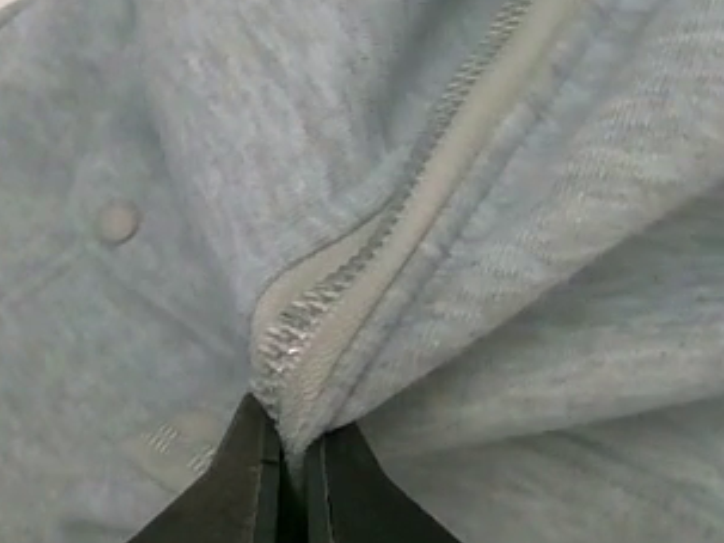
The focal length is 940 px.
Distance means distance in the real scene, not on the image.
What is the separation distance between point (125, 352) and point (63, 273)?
3.9 centimetres

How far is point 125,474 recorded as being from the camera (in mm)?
275

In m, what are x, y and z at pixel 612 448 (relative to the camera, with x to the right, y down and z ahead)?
(0.061, 0.043, 0.233)

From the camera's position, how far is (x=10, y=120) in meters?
0.332

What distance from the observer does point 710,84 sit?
151 millimetres

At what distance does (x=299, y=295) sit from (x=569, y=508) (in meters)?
0.123

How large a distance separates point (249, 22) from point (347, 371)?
82mm

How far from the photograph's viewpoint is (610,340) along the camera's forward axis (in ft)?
0.627

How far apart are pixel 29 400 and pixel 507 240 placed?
201 millimetres

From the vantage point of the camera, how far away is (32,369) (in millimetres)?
297

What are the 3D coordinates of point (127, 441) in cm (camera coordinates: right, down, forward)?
(-7.1, 5.1, 28.0)

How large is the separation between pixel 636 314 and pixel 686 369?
0.58 inches

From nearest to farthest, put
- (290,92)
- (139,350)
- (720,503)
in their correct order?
(290,92) → (720,503) → (139,350)

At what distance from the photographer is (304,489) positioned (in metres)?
0.105

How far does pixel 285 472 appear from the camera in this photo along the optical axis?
11.0cm

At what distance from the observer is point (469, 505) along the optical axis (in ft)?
0.770

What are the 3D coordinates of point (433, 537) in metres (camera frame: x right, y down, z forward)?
(0.007, 0.025, 0.090)

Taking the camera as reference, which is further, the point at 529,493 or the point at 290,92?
the point at 529,493

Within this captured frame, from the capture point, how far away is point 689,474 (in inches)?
8.98

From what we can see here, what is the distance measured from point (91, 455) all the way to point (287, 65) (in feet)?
0.516

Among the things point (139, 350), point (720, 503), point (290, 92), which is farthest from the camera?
point (139, 350)

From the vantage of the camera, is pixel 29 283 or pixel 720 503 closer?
pixel 720 503

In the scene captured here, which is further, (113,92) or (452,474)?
(113,92)
